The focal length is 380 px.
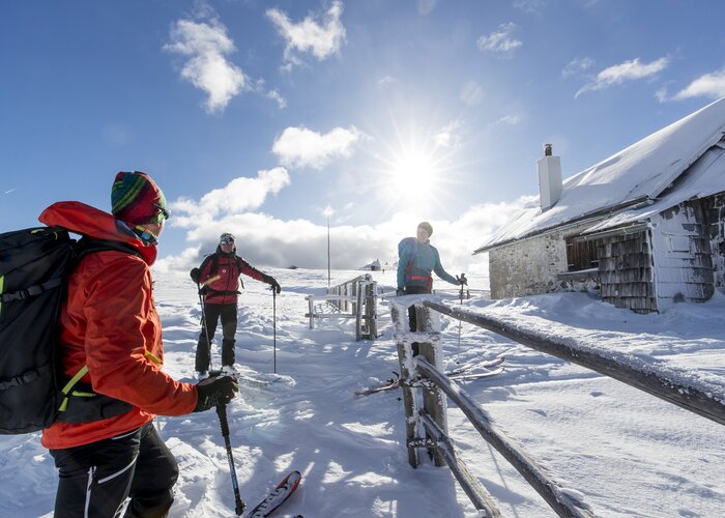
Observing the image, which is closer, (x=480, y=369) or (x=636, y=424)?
(x=636, y=424)

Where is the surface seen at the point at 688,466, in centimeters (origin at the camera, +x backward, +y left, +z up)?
(-263, -229, -146)

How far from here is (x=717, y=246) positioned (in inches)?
412

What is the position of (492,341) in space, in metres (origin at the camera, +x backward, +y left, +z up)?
(-8.29, -2.87, -1.82)

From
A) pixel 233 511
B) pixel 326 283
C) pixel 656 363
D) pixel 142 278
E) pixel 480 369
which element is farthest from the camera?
pixel 326 283

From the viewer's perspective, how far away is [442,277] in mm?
5965

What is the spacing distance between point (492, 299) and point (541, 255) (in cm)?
374

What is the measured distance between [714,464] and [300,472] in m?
2.99

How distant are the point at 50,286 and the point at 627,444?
3.92m

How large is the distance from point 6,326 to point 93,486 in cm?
70

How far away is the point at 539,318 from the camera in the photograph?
10555 mm

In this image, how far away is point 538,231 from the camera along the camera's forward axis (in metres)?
14.6

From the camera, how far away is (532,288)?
617 inches

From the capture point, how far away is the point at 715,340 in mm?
6875

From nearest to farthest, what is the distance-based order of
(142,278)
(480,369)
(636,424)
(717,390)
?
(717,390)
(142,278)
(636,424)
(480,369)

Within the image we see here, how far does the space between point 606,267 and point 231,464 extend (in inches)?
493

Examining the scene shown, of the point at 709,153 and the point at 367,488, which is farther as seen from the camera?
the point at 709,153

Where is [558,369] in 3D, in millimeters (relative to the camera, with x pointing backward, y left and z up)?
(-5422, -2834, -1593)

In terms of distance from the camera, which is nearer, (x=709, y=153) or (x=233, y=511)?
(x=233, y=511)

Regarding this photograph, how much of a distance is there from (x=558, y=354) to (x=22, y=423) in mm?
2008

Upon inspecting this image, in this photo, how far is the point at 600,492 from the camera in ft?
7.84

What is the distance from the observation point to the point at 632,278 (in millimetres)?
10617

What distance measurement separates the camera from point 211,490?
8.84ft
